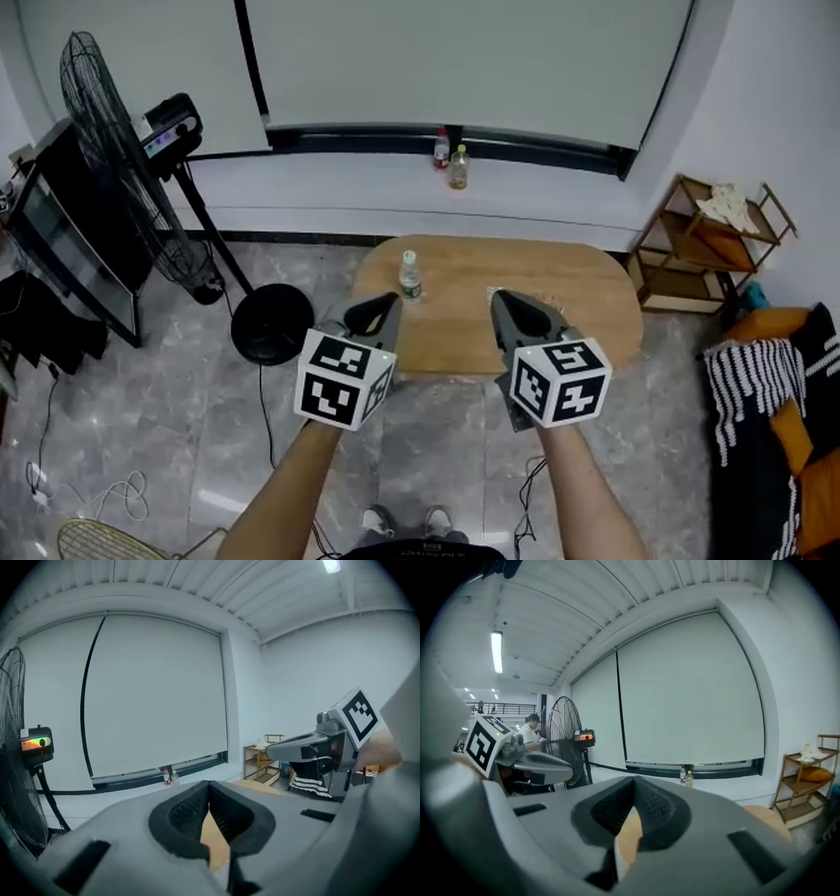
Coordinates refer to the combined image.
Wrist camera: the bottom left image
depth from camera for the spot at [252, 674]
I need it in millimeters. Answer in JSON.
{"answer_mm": 1618}

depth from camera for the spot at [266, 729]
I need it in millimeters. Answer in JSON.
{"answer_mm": 1841}

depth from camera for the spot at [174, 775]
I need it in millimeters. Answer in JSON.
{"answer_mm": 1006}

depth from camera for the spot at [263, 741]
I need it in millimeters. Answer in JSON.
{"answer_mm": 1493}

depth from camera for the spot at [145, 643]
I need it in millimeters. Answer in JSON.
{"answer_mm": 911}

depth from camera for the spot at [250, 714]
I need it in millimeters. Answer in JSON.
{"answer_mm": 1566}

